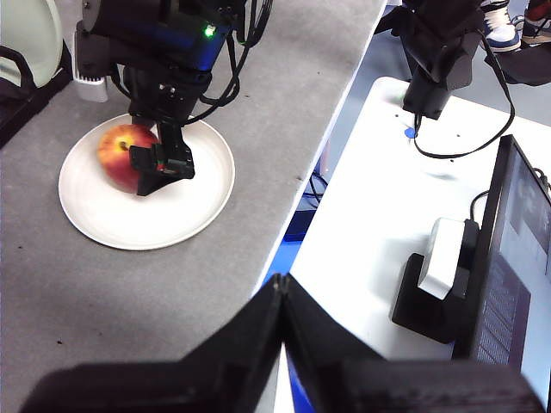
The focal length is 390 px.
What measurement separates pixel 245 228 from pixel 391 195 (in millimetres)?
196

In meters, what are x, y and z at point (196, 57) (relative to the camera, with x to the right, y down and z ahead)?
(-0.073, -0.129, 0.337)

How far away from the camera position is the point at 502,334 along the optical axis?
32.6cm

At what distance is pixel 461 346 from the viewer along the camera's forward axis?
1.013 ft

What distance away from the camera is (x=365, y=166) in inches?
20.95

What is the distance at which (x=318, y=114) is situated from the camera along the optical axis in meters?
0.57

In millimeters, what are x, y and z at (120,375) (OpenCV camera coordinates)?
(-23, 24, 56)

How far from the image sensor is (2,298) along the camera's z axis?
406mm

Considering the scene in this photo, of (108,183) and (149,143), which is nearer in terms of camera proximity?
(149,143)

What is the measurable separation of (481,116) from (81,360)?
2.002 feet

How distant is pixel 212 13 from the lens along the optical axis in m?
0.31

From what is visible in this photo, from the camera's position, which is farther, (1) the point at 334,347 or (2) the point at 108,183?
(2) the point at 108,183

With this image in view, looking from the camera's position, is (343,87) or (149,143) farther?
(343,87)

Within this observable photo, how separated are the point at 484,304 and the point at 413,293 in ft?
0.42

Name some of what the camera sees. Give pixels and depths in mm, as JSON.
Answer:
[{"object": "white side desk", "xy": [387, 215], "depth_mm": 497}, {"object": "pale green plate", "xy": [31, 30], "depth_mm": 506}]

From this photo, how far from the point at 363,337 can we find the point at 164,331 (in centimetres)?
21.0

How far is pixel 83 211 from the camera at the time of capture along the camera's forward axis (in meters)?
0.45

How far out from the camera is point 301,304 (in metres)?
0.10
